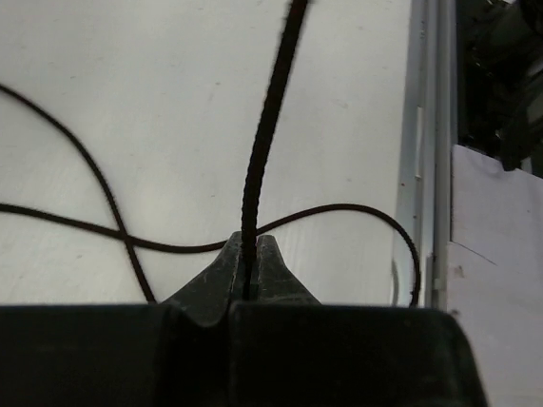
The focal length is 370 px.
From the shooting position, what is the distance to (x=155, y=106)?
258 millimetres

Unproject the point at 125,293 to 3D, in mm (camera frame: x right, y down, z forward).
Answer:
(-83, 51, 211)

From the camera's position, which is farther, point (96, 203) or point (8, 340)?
point (96, 203)

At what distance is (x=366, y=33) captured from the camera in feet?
1.119

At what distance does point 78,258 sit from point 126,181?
54mm

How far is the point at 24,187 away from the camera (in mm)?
216

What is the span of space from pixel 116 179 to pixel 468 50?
0.345 m

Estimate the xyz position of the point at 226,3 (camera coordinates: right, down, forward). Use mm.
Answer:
(-37, -167, 308)

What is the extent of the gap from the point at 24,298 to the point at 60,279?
19 millimetres

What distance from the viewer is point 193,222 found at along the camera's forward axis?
23.6 centimetres

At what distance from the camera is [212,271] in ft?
0.338

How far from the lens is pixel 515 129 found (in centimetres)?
33.7

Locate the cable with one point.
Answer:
[276, 93]

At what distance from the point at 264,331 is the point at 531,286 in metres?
0.331

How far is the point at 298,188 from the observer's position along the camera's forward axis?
0.265m

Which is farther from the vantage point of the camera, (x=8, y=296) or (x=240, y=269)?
(x=8, y=296)

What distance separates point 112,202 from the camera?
22.6cm

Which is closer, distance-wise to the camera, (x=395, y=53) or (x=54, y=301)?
(x=54, y=301)
